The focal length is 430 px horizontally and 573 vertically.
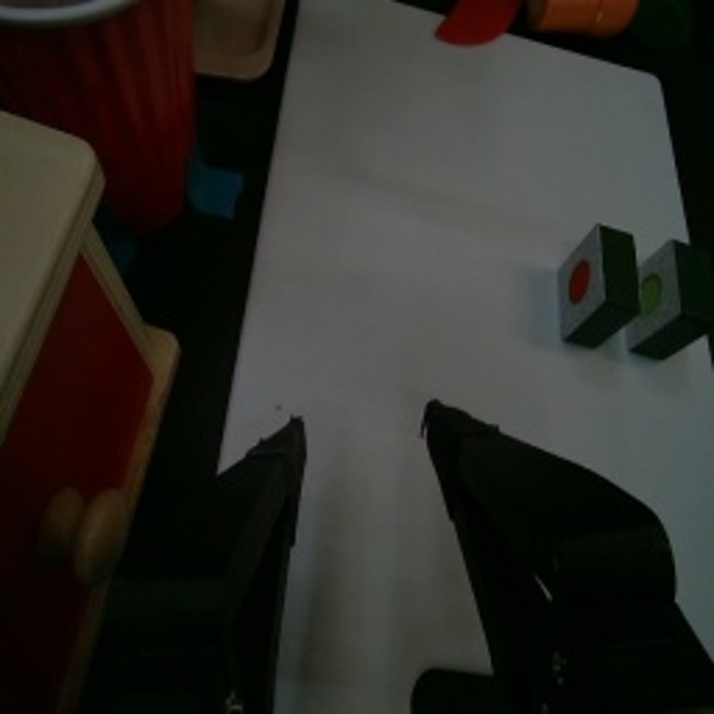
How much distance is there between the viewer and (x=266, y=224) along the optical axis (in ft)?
0.753

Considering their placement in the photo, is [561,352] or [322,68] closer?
[561,352]

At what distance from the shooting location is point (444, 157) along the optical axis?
10.21 inches

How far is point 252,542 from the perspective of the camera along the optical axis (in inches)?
3.45

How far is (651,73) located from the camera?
12.18 inches

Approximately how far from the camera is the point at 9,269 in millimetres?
102

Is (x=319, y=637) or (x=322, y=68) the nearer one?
(x=319, y=637)

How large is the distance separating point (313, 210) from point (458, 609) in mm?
167

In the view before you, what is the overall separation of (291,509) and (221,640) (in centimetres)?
5.6

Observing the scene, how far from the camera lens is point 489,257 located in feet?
0.798

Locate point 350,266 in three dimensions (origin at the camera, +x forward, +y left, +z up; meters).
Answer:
(0.230, 0.004, 0.039)

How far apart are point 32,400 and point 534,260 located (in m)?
0.237

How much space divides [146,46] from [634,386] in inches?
10.15

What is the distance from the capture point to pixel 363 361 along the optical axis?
0.216m

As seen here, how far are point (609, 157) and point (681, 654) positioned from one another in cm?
27.7

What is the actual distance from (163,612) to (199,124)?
227mm

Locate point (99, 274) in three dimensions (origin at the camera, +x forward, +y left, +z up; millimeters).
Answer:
(136, 83, 22)

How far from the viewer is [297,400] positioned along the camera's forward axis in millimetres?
206

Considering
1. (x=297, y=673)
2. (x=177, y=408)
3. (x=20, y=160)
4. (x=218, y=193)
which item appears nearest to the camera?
(x=20, y=160)

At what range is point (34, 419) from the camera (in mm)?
117

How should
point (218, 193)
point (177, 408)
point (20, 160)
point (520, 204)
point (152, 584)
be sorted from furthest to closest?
point (520, 204), point (218, 193), point (177, 408), point (20, 160), point (152, 584)

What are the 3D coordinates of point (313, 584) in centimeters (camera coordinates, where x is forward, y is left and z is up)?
(18.5, 1.9, -7.1)

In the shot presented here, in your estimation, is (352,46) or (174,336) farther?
(352,46)
